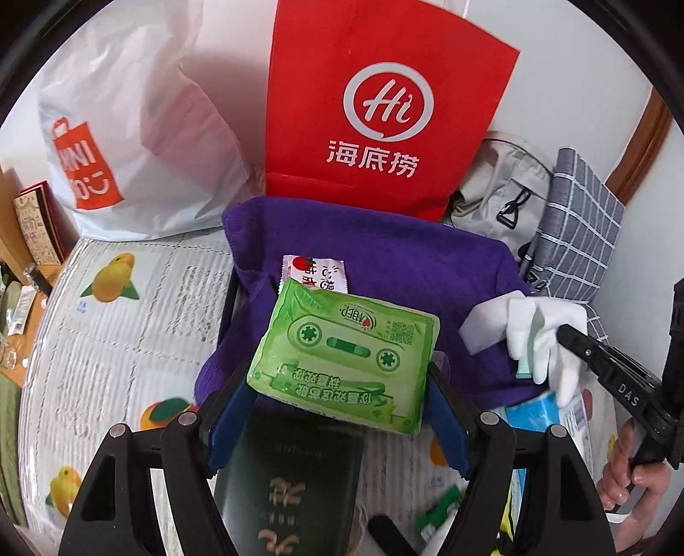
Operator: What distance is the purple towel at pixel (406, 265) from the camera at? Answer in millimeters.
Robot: 287 millimeters
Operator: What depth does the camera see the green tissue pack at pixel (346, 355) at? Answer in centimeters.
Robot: 10 centimeters
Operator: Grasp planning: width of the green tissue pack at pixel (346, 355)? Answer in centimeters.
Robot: 7 centimeters
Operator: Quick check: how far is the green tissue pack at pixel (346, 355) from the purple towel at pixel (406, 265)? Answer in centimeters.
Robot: 21 centimeters
